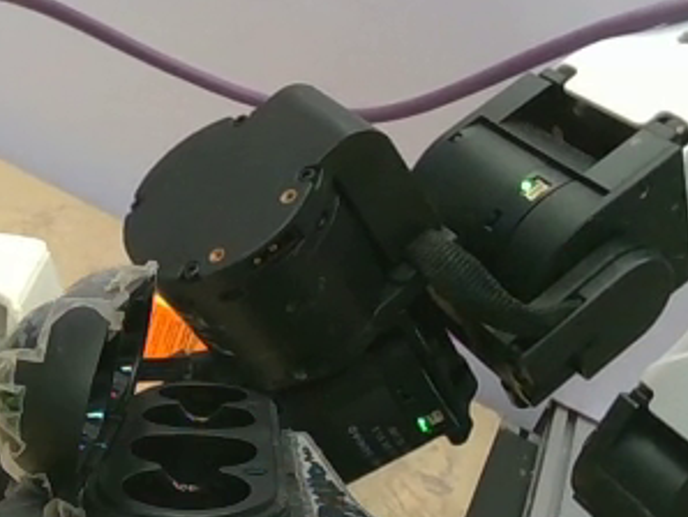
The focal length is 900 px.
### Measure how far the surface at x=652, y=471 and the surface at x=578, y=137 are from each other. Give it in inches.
approx. 8.7 inches

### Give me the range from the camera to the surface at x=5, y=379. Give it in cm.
approx. 10.1 centimetres

